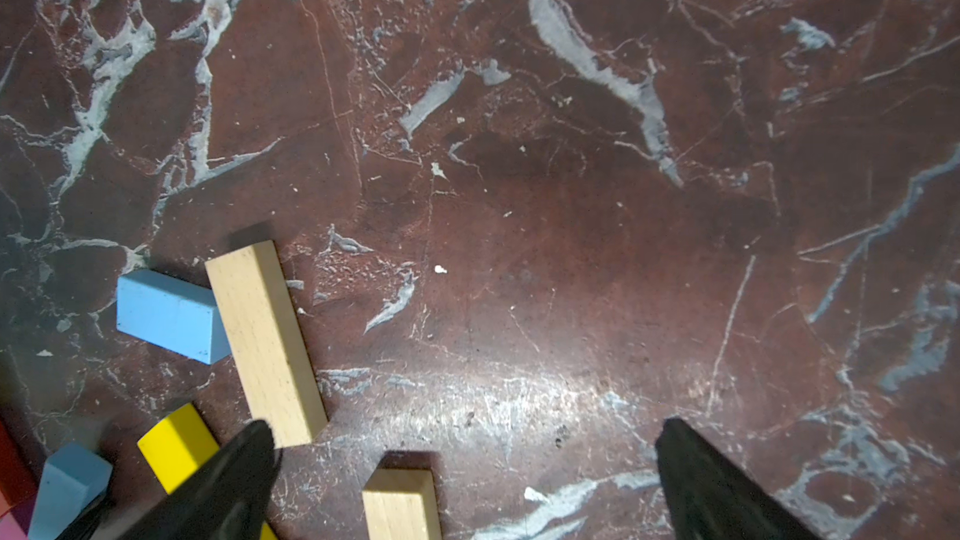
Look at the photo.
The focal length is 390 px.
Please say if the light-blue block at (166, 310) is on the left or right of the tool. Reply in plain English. Left for the light-blue block at (166, 310).
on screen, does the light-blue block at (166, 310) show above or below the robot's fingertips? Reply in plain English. The light-blue block at (166, 310) appears above the robot's fingertips in the image.
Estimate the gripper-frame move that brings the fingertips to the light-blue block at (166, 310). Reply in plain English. Go 5.9 inches to the left, 1.5 inches down and 3.5 inches forward.
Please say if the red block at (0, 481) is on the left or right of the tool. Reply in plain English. Left for the red block at (0, 481).
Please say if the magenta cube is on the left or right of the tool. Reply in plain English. Left for the magenta cube.
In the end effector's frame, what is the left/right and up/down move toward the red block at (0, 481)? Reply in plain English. Aligning the claw with the red block at (0, 481) in the gripper's own frame takes 11.5 inches to the left and 6.3 inches down.
